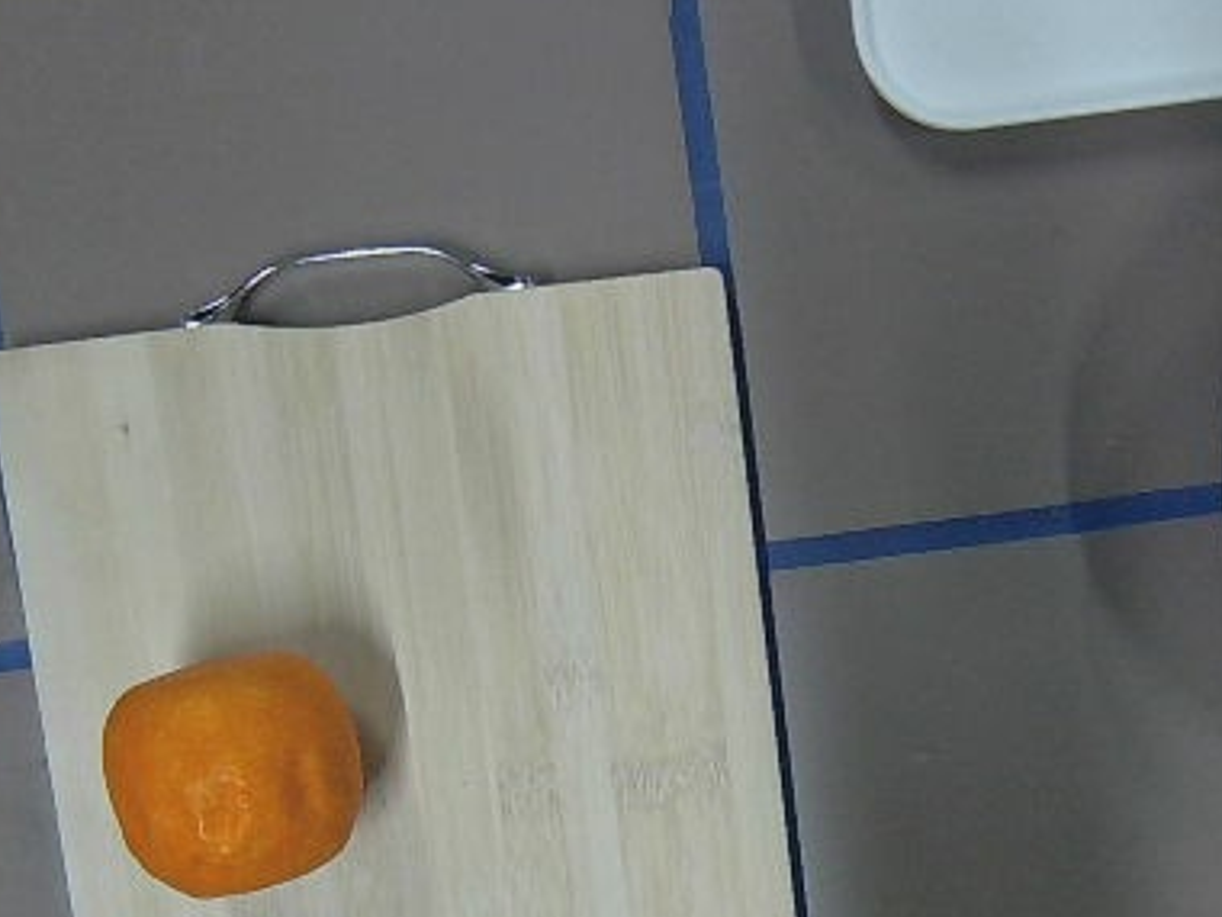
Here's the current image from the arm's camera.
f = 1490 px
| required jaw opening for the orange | 7.3 centimeters. |
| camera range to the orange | 43.2 centimeters. |
